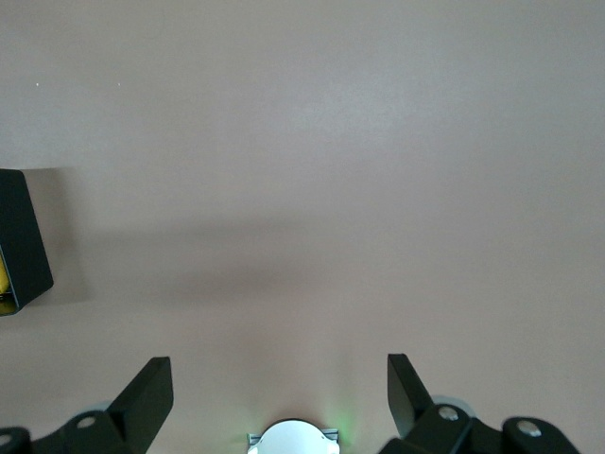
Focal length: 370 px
Which is further off, point (x=98, y=125) or point (x=564, y=387)?
point (x=564, y=387)
How far into the scene is point (x=529, y=380), counting from the camera? I need it in mm. No need to be exact. Just the number.
721
Taking depth into account, what's the distance between point (x=529, y=380) and point (x=560, y=419)? I need it in mm. No need to be exact. Just the number.
113
From the camera's point of view, is point (x=289, y=388) more than 350 mm away? Yes or no?
yes
How far does point (x=125, y=318) lie from the point of view of this shot? I need it in mm. No need to be exact. Just the number.
698
Estimate the camera's range to point (x=302, y=335). I need it in mm. No need to be exact. Just the number.
704
Give me the range from the camera to point (x=560, y=419). I need it in mm. No need to be exact. Just the number.
739
